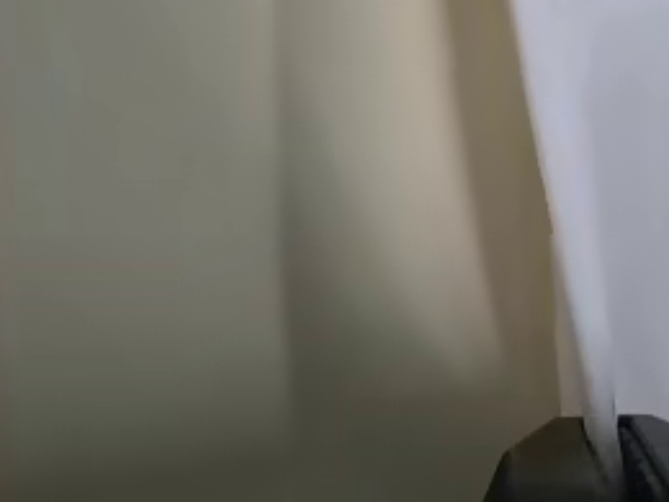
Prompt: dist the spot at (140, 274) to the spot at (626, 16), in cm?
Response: 7.1

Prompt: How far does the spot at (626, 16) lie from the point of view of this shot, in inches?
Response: 5.1

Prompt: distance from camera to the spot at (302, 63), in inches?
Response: 4.4

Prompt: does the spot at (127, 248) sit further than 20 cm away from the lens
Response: No.

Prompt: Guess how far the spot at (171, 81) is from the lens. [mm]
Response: 105

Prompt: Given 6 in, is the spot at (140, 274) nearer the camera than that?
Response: Yes.

